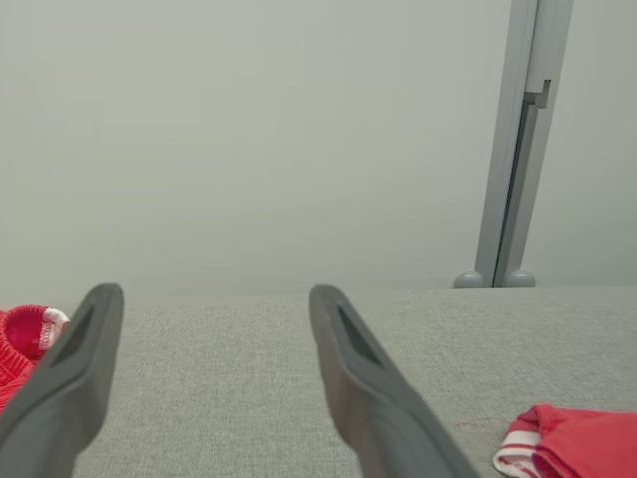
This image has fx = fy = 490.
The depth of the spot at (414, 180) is 699 mm.
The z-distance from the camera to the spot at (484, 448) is 263 mm.
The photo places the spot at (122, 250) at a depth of 713 mm.
